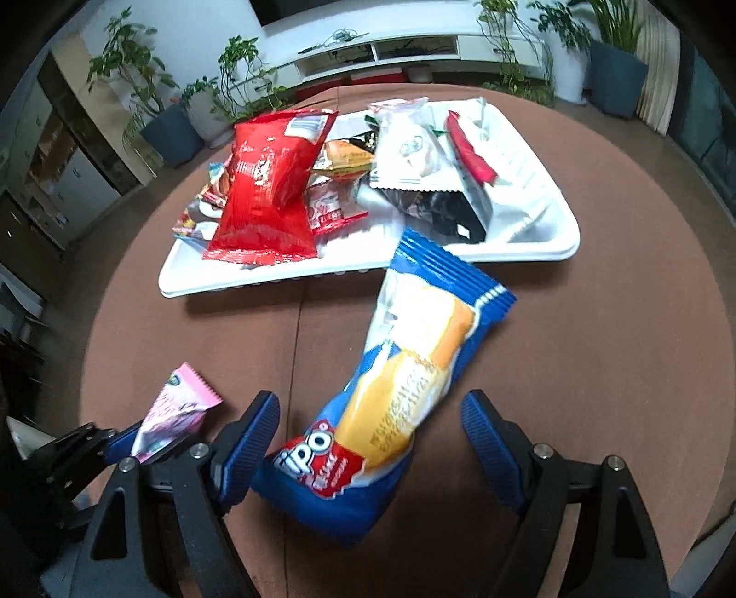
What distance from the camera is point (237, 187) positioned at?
0.478ft

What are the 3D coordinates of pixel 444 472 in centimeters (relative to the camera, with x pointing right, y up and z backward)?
(3.5, -7.1, -11.5)

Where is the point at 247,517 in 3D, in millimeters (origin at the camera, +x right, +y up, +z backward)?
(-71, -116, -124)

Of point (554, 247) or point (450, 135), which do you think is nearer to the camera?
point (554, 247)

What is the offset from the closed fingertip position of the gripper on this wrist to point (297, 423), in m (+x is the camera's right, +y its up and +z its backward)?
(-0.041, -0.021, -0.016)

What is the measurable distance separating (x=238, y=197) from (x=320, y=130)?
2.70 inches

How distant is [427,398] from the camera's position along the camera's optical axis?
10.7cm

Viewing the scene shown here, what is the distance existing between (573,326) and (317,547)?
0.183 m

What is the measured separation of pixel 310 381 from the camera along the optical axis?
0.155 metres

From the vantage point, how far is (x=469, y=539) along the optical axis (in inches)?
3.80

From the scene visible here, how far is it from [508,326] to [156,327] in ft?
0.949

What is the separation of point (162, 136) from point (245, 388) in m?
2.698

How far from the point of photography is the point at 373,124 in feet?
0.573

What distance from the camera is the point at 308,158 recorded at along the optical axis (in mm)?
150

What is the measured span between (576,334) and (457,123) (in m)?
0.178

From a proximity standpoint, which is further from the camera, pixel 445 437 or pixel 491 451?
pixel 445 437

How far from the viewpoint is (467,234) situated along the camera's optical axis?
14.6 cm

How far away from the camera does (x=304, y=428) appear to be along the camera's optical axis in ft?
0.468

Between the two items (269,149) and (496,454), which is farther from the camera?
(269,149)

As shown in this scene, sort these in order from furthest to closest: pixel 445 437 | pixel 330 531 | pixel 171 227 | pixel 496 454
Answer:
pixel 171 227 → pixel 445 437 → pixel 330 531 → pixel 496 454

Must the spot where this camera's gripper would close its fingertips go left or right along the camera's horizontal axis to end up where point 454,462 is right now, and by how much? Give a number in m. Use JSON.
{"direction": "right", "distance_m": 0.039}

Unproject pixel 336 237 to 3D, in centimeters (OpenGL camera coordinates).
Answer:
(-2.3, 5.8, -19.0)

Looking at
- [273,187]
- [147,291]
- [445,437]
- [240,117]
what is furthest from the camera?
[240,117]

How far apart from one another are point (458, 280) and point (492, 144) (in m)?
0.170

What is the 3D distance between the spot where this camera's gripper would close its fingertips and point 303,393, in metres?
0.045

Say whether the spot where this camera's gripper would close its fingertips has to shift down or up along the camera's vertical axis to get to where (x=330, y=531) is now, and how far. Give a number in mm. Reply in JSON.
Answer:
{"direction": "down", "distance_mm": 58}

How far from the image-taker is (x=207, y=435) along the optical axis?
151 millimetres
